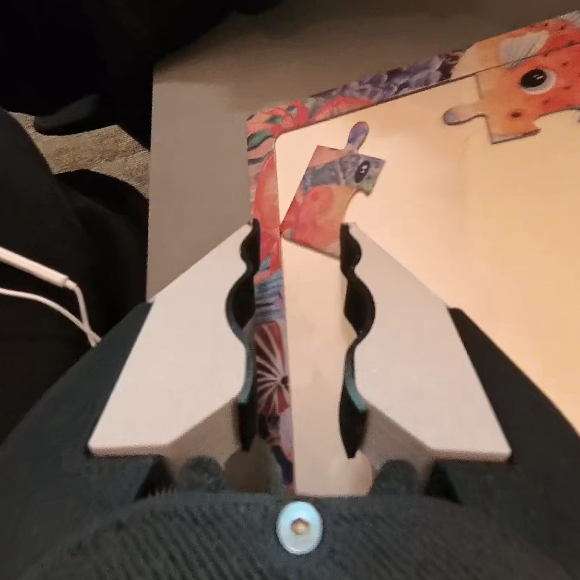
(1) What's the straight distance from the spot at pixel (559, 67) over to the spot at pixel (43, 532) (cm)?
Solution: 20.1 cm
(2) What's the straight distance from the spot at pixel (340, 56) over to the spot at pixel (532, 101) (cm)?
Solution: 8.9 cm
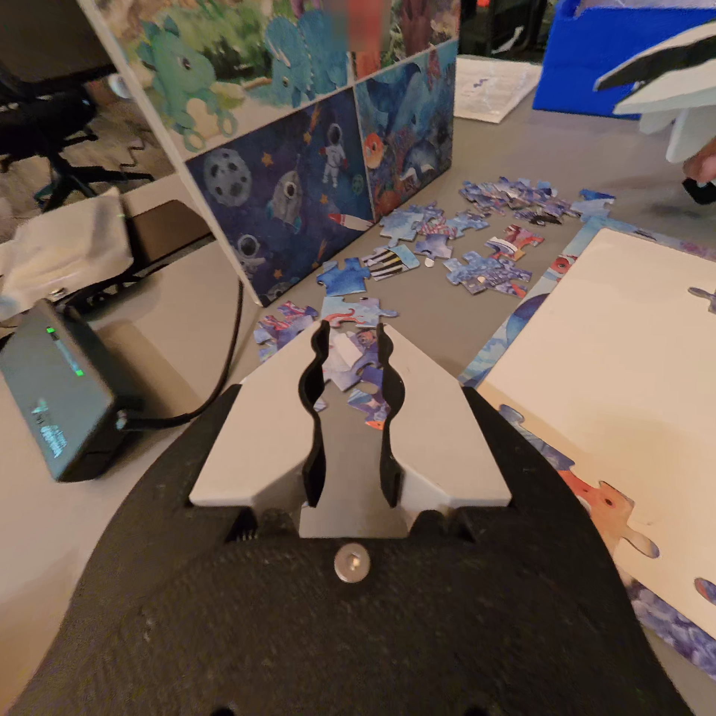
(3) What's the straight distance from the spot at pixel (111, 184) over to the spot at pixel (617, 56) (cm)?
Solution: 244.1 cm
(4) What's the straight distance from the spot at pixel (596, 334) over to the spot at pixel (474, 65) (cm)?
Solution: 66.3 cm
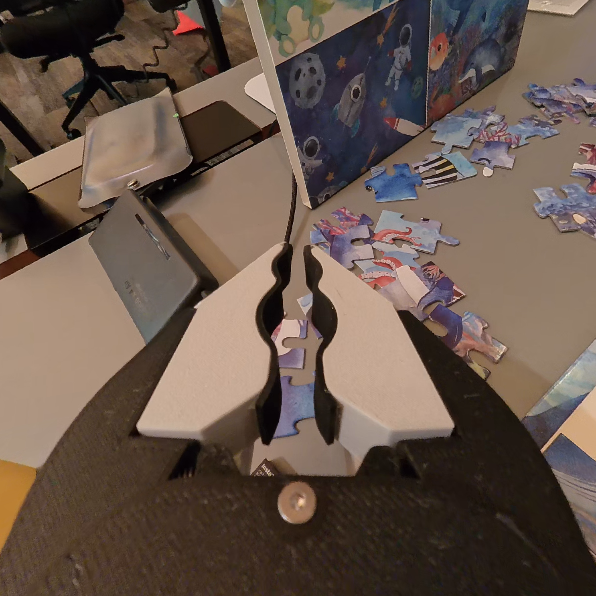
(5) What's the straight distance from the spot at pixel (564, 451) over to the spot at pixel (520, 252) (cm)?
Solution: 12.7 cm
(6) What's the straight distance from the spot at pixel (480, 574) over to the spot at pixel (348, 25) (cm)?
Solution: 26.9 cm
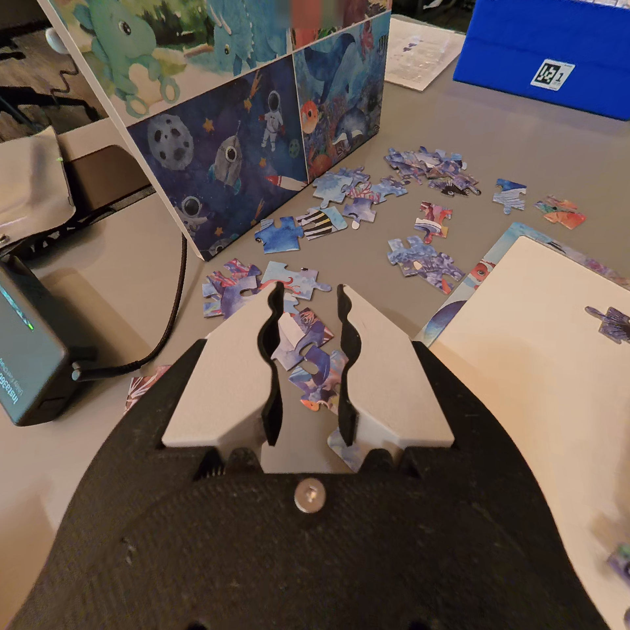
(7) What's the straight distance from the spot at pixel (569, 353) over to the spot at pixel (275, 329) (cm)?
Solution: 24.7 cm
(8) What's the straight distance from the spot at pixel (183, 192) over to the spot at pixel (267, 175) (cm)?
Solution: 8.7 cm
